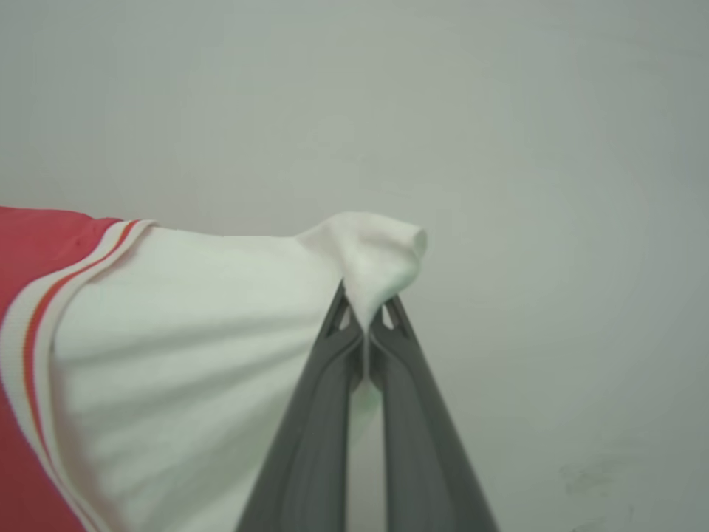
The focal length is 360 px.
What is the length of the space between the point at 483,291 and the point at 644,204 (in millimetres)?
203

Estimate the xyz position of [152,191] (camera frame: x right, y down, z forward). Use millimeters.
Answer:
(-176, -66, 315)

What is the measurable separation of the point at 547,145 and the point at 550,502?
1.374ft

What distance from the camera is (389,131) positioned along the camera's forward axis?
331 mm

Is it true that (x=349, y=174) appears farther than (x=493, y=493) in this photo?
No

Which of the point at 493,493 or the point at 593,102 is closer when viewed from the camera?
the point at 593,102

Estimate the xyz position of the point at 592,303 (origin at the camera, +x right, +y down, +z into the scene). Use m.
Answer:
(0.237, 0.037, 0.351)

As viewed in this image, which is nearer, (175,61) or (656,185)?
(175,61)

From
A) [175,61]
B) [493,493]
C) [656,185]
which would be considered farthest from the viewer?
[493,493]

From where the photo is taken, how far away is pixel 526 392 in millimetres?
379

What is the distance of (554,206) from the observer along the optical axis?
1.155 ft

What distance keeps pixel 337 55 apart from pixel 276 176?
0.404ft

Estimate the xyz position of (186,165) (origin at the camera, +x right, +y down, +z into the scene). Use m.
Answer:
(-0.146, -0.087, 0.315)

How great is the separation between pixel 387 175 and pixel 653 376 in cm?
36.6

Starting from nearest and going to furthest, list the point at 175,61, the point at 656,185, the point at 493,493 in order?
1. the point at 175,61
2. the point at 656,185
3. the point at 493,493

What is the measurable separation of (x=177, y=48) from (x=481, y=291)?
0.35 m

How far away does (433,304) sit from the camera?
1.141 feet

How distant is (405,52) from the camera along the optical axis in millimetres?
333

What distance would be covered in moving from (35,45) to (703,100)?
645mm

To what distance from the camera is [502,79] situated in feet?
1.12

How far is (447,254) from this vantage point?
1.096 feet

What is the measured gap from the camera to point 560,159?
35.3cm

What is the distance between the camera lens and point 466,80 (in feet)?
1.12
